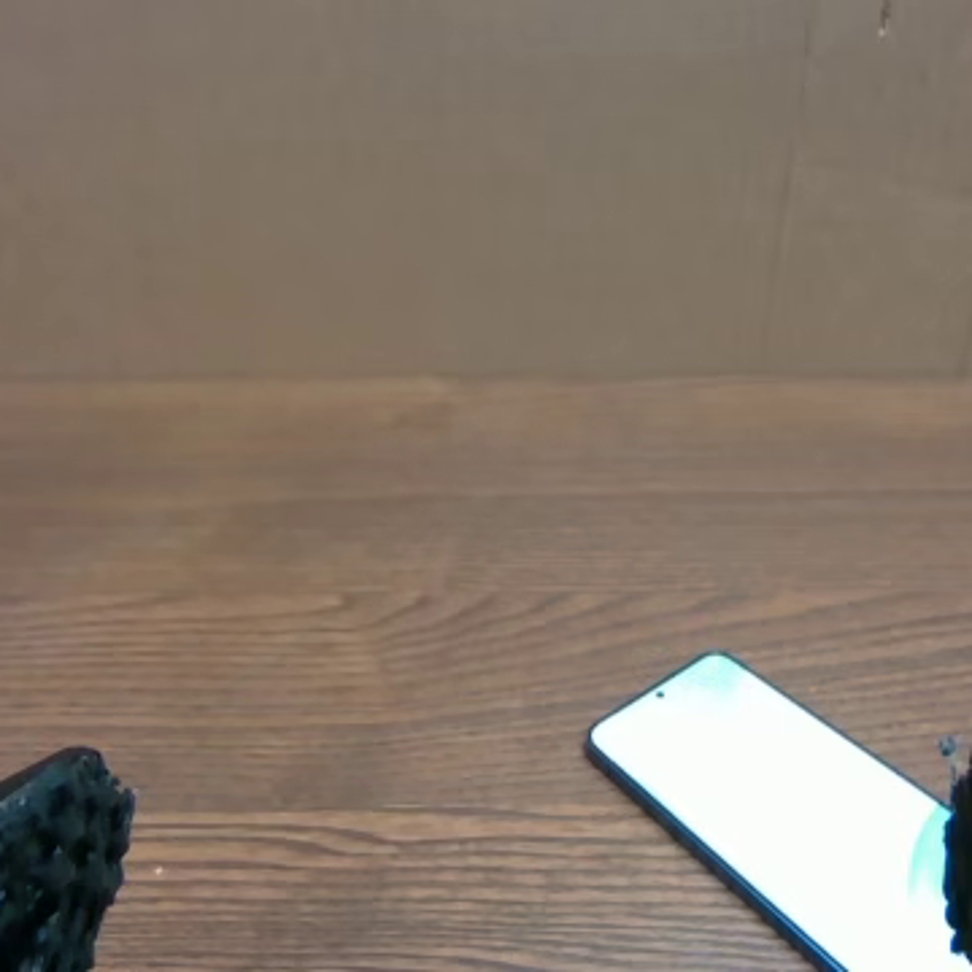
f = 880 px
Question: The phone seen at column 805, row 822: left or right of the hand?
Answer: Right.

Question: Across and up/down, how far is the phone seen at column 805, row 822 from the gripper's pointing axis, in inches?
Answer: Right 3.4 in / down 6.0 in.

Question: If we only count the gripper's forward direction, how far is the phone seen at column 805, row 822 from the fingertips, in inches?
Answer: 5.5 in.

